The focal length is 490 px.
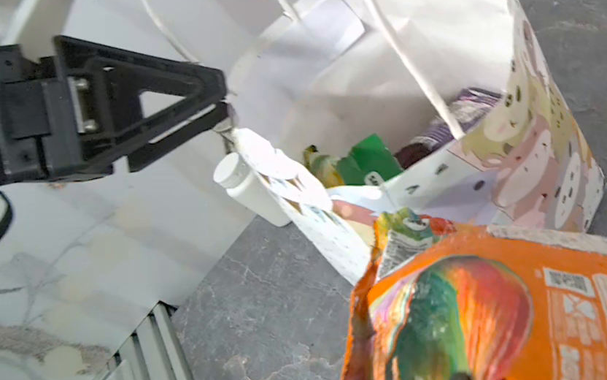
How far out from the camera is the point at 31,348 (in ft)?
2.551

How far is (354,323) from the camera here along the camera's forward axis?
0.389 feet

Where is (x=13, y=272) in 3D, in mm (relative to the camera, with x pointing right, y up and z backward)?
(-309, -80, -733)

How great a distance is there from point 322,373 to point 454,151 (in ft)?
1.253

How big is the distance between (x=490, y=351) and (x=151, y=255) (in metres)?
0.733

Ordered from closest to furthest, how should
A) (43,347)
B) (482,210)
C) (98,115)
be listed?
(482,210)
(98,115)
(43,347)

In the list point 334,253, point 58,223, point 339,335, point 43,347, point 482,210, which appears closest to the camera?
point 482,210

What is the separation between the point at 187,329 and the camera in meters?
0.745

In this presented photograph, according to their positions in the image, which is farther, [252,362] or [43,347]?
[43,347]

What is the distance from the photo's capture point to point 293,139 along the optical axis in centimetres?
41.0

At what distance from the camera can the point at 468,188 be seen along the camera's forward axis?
23.0 centimetres

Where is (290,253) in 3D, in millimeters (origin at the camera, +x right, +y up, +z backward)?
(-7, -73, -678)

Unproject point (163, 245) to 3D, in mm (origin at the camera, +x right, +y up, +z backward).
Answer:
(-172, -65, -790)

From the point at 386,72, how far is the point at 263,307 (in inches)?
13.76

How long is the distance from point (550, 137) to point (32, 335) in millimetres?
701

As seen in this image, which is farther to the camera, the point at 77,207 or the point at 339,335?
the point at 77,207

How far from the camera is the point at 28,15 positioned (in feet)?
1.072

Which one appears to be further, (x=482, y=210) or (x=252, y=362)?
(x=252, y=362)

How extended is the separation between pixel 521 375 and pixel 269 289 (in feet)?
1.949

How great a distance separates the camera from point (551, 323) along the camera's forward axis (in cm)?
9.4

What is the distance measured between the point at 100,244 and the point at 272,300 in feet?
0.789

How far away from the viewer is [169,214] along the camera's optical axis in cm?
77.6

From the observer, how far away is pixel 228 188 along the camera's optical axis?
26.34 inches
